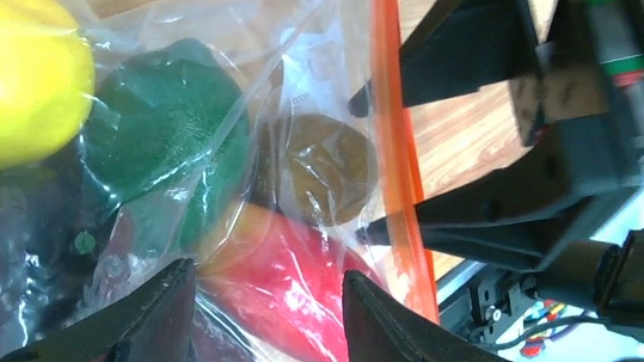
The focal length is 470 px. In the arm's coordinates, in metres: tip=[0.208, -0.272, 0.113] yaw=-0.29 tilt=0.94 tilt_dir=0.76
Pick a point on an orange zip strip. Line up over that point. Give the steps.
Orange zip strip: at (400, 188)
Where the gripper would land: (197, 250)
Error right in the image ≈ 0.078 m
Error up in the image ≈ 0.028 m
Image right, in the arm's axes = (cos(yaw), sin(yaw)) = (cos(-0.29), sin(-0.29)) = (0.958, -0.286)
Image up, in the arm's axes = (-sin(yaw), cos(yaw)) = (0.286, 0.958)
Move = error right · image right + error up · image up = 0.078 · (0.958, -0.286) + 0.028 · (0.286, 0.958) = (0.083, 0.005) m
New position = tip + move = (0.208, -0.272) + (0.083, 0.005) = (0.291, -0.267) m
Distance to move = √(0.083² + 0.005²) = 0.083 m
Lined up already (within 0.02 m)? 0.083 ≥ 0.02, so no
